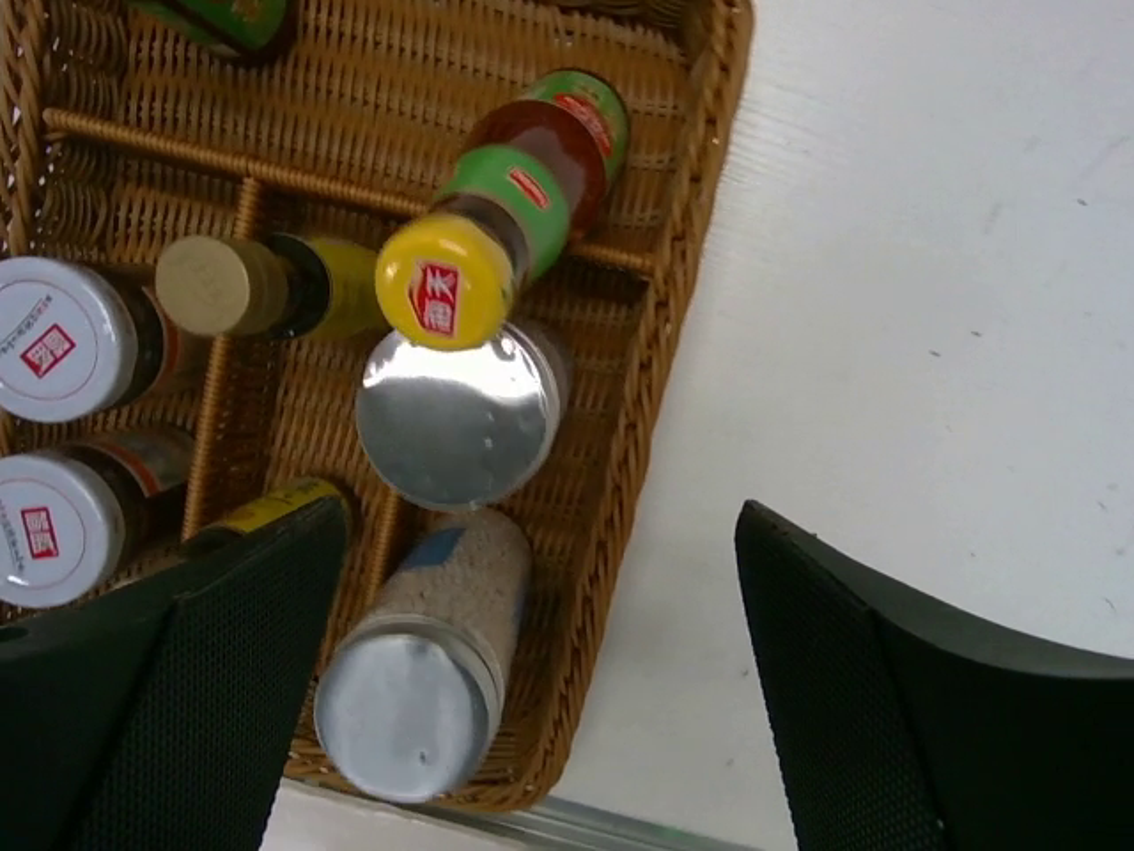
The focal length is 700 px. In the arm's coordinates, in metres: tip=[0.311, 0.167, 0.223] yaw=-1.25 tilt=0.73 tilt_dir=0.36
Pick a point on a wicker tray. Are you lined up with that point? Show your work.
Wicker tray: at (144, 142)
Going straight down, the gripper lands at: (555, 458)
Gap right in the picture ≈ -0.173 m
Gap up in the picture ≈ 0.113 m
Picture right, in the arm's axes = (cos(yaw), sin(yaw)) = (cos(-1.25), sin(-1.25)) = (0.315, -0.949)
Picture up, in the arm's axes = (-sin(yaw), cos(yaw)) = (0.949, 0.315)
Move = gap right * picture right + gap up * picture up = -0.173 * (0.315, -0.949) + 0.113 * (0.949, 0.315) = (0.053, 0.200) m
Target = tip + move = (0.311, 0.167) + (0.053, 0.200) = (0.364, 0.367) m
Distance to move = sqrt(0.053^2 + 0.200^2) = 0.207 m
Lined up (within 0.02 m)? 0.207 >= 0.02, so no
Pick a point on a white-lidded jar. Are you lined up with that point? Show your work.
White-lidded jar: at (84, 506)
Going straight down, the gripper lands at: (555, 458)
Gap right in the picture ≈ -0.187 m
Gap up in the picture ≈ -0.030 m
Picture right, in the arm's axes = (cos(yaw), sin(yaw)) = (cos(-1.25), sin(-1.25)) = (0.315, -0.949)
Picture up, in the arm's axes = (-sin(yaw), cos(yaw)) = (0.949, 0.315)
Move = gap right * picture right + gap up * picture up = -0.187 * (0.315, -0.949) + (-0.030) * (0.949, 0.315) = (-0.087, 0.168) m
Target = tip + move = (0.311, 0.167) + (-0.087, 0.168) = (0.224, 0.335) m
Distance to move = sqrt((-0.087)^2 + 0.168^2) = 0.189 m
Lined up (within 0.02 m)? 0.189 >= 0.02, so no
